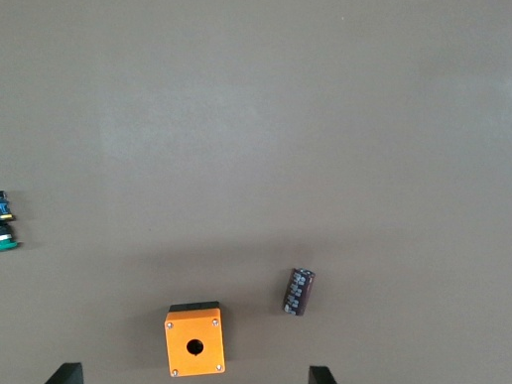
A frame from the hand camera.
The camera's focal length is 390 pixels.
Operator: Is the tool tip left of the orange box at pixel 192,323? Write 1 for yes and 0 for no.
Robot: 0
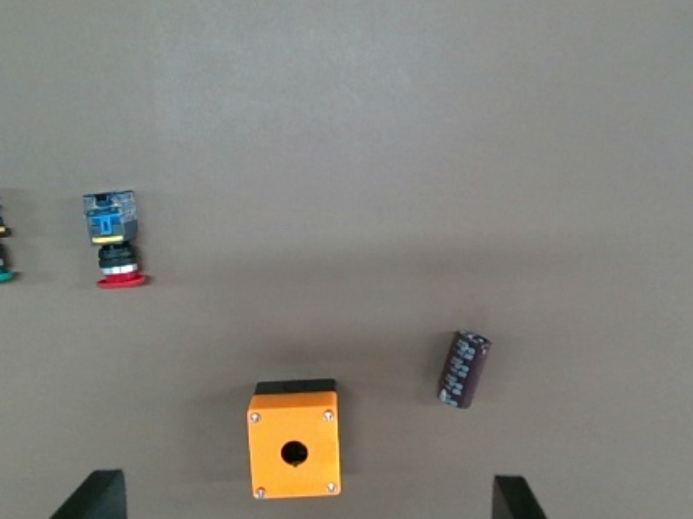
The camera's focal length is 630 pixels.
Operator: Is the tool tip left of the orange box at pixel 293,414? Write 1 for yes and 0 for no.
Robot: 0
